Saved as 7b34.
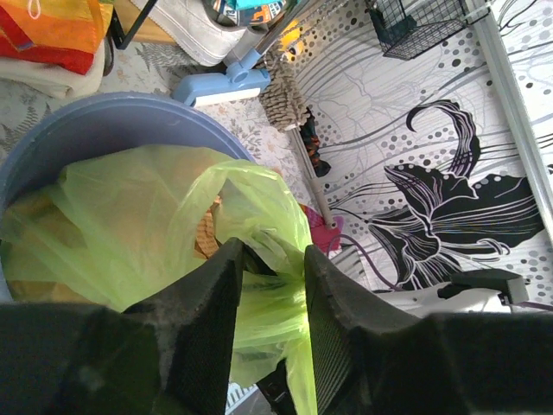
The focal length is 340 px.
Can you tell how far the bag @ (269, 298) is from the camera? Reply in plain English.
The camera is 147 mm from the bag @ (269, 298).
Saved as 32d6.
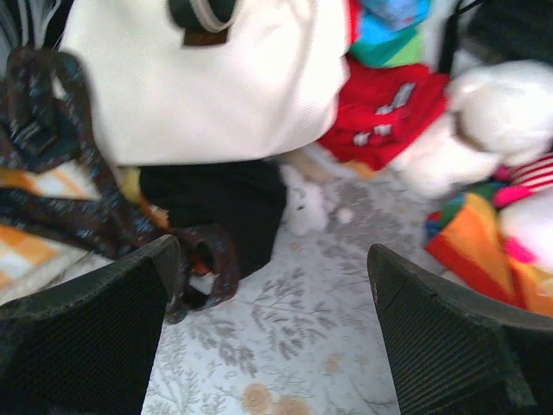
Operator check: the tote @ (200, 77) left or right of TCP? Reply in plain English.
Left, I think.
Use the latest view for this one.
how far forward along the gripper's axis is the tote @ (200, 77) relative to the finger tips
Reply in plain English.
Roughly 195 mm ahead of the tips.
